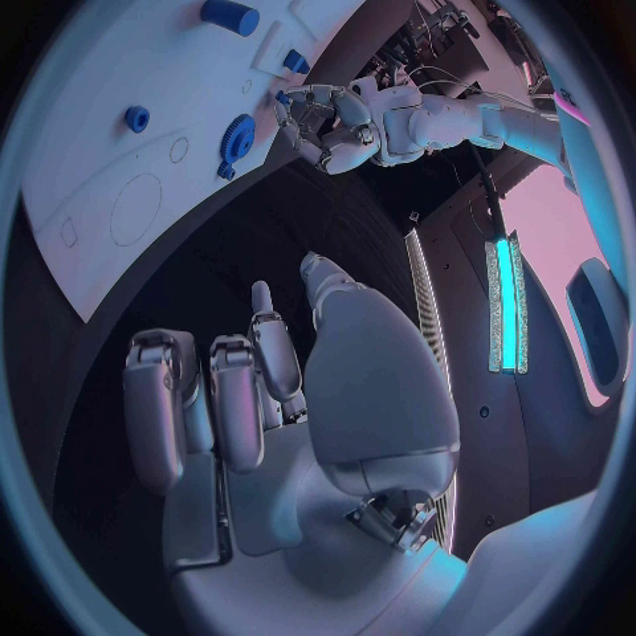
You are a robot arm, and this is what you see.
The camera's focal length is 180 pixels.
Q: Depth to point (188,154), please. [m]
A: I'd say 0.134 m.
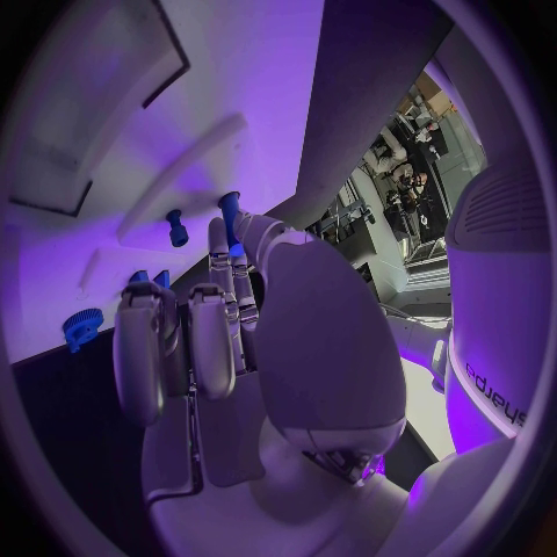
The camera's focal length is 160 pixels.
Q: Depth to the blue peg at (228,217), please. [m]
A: I'd say 0.127 m.
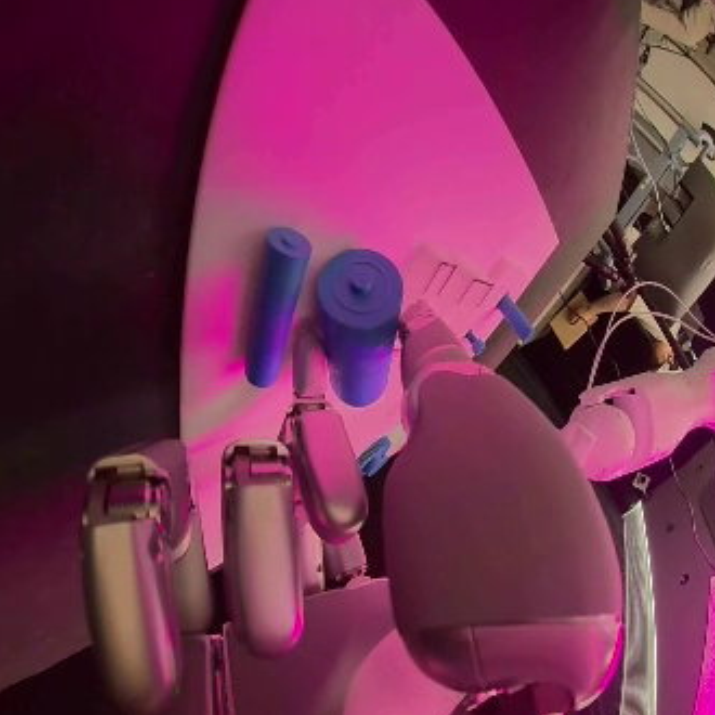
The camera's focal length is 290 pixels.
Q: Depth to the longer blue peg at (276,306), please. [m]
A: I'd say 0.093 m.
